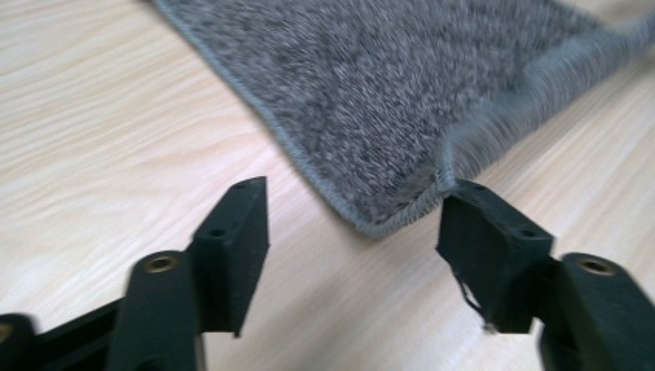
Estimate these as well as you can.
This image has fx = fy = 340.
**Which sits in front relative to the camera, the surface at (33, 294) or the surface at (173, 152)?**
surface at (33, 294)

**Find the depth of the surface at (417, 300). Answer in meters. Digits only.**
0.14

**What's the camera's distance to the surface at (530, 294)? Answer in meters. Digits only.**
0.07

